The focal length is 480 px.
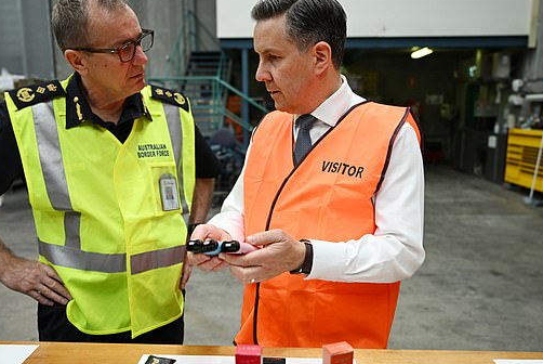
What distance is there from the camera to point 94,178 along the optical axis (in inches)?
59.4

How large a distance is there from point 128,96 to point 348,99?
0.73 meters

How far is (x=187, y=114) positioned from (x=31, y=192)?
0.60 metres

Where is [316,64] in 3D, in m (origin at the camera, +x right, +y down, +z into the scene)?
(0.13, -0.33, 1.37)

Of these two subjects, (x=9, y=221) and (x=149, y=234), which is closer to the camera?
(x=149, y=234)

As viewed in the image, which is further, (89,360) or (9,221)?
(9,221)

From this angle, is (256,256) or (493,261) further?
(493,261)

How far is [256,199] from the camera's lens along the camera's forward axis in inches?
57.2

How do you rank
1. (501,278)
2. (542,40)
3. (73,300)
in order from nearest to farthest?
(73,300)
(501,278)
(542,40)

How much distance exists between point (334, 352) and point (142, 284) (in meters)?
0.88

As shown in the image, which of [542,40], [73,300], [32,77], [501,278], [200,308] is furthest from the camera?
[32,77]

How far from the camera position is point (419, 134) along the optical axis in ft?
4.57

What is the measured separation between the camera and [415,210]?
51.1 inches

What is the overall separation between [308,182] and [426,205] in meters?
6.97

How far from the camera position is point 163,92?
1.79 metres

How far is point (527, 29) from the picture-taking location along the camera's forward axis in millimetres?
9221

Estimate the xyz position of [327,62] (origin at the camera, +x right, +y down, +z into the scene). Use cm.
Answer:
(16, -34, 137)

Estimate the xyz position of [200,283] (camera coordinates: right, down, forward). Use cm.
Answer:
(-66, 94, 443)

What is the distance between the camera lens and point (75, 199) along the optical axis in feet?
4.84

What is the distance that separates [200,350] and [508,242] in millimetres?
5295

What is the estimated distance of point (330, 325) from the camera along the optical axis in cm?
135

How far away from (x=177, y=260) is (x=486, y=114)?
10.8 meters

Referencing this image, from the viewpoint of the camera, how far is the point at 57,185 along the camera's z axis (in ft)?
4.85
